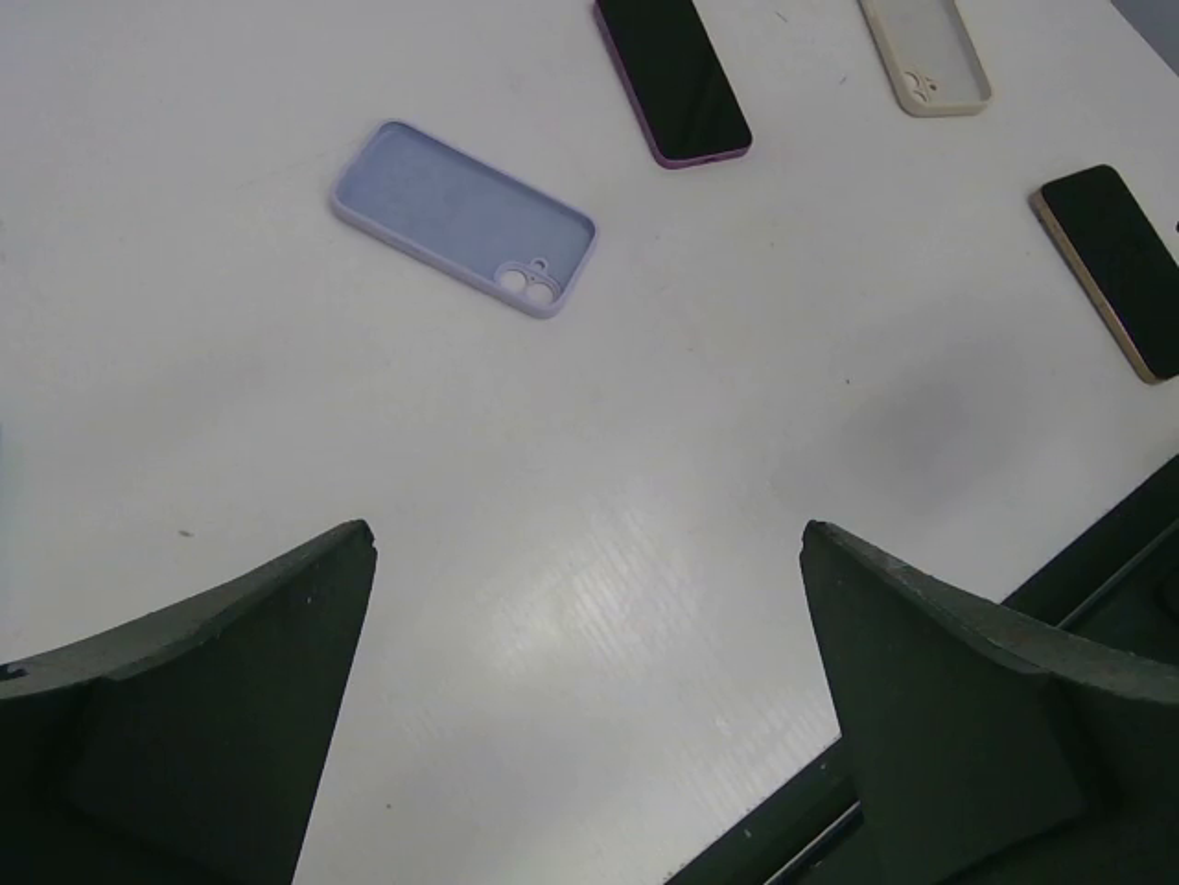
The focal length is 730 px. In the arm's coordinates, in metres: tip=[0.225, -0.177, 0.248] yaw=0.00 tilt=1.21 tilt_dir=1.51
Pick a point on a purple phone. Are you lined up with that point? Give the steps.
Purple phone: at (682, 93)
Where the gripper would land, going straight down: (515, 632)
Offset right in the picture ≈ 0.097 m
Offset up in the picture ≈ 0.355 m
Picture right, in the arm's axes = (cos(yaw), sin(yaw)) = (cos(0.00), sin(0.00)) = (1.000, 0.000)
Picture up, in the arm's axes = (-sin(yaw), cos(yaw)) = (0.000, 1.000)
Move = offset right × picture right + offset up × picture up = 0.097 × (1.000, 0.000) + 0.355 × (0.000, 1.000) = (0.097, 0.355) m
Goal = tip + move = (0.225, -0.177) + (0.097, 0.355) = (0.322, 0.178) m
Length of the move = √(0.097² + 0.355²) = 0.368 m
Lined up (within 0.02 m)? 0.368 ≥ 0.02, so no
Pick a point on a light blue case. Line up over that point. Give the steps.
Light blue case: at (411, 192)
Where the gripper would land, going straight down: (515, 632)
Offset right in the picture ≈ -0.073 m
Offset up in the picture ≈ 0.255 m
Picture right, in the arm's axes = (cos(yaw), sin(yaw)) = (cos(0.00), sin(0.00)) = (1.000, 0.000)
Picture up, in the arm's axes = (-sin(yaw), cos(yaw)) = (0.000, 1.000)
Move = offset right × picture right + offset up × picture up = -0.073 × (1.000, 0.000) + 0.255 × (0.000, 1.000) = (-0.073, 0.255) m
Goal = tip + move = (0.225, -0.177) + (-0.073, 0.255) = (0.152, 0.078) m
Length of the move = √((-0.073)² + 0.255²) = 0.265 m
Lined up already (within 0.02 m)? 0.265 ≥ 0.02, so no
